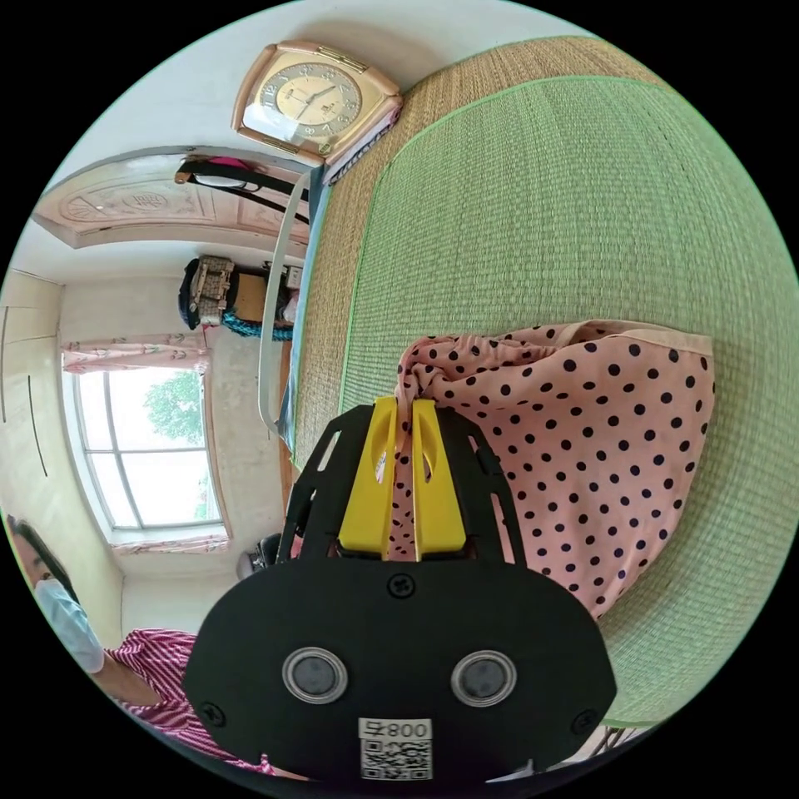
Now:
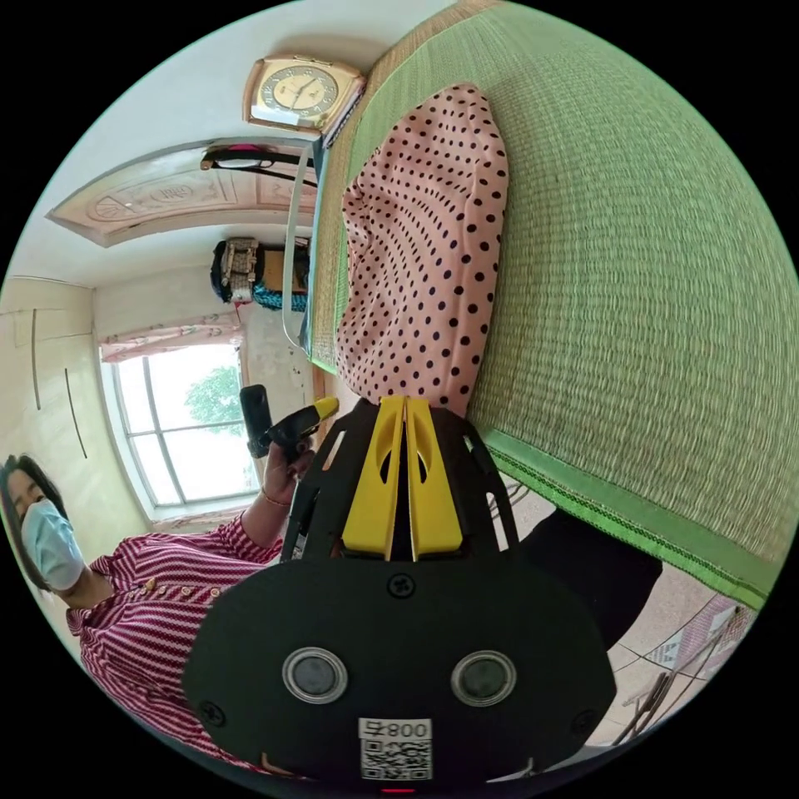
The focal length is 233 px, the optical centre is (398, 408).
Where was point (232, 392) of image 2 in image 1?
[193, 419]
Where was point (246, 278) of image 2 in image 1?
[216, 305]
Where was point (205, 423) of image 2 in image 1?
[164, 448]
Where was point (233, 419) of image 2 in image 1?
[193, 447]
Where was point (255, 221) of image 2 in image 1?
[232, 242]
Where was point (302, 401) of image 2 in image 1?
[267, 440]
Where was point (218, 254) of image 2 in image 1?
[189, 273]
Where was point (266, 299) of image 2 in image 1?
[236, 328]
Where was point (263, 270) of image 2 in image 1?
[235, 297]
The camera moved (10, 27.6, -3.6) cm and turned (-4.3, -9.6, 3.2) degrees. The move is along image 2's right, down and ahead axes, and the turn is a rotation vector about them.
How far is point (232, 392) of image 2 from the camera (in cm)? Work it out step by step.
Same point in image 1: (193, 419)
Lens distortion: too large to triangulate
Depth by eye ≈ 253.3 cm
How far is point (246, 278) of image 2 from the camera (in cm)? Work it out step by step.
Same point in image 1: (216, 305)
Lens distortion: too large to triangulate
Depth by eye ≈ 154.9 cm
